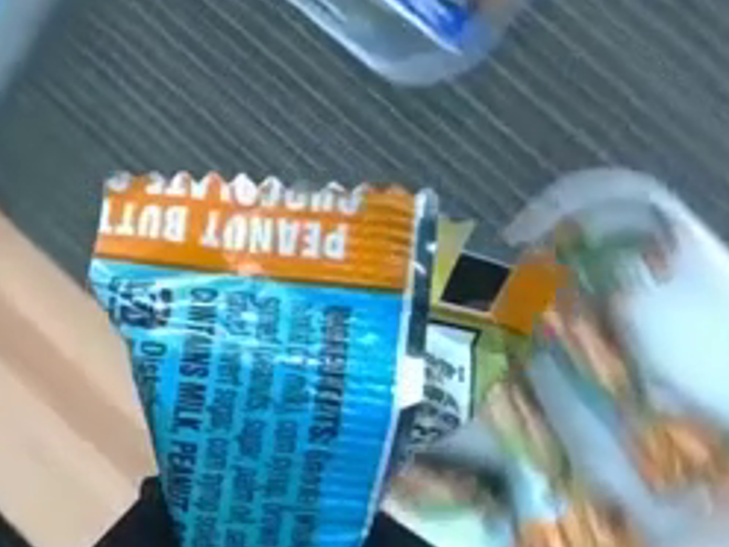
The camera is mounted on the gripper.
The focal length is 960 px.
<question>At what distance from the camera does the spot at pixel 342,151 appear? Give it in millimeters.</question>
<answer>392 millimeters.</answer>
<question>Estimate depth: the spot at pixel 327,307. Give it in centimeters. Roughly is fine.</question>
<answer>8 centimeters.</answer>
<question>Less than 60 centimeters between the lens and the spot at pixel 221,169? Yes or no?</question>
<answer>Yes.</answer>
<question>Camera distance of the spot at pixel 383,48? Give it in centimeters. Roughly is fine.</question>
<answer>34 centimeters.</answer>
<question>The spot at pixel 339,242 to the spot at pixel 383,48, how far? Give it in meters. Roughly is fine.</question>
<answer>0.27 meters.</answer>
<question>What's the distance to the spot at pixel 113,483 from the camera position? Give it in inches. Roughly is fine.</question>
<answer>17 inches.</answer>
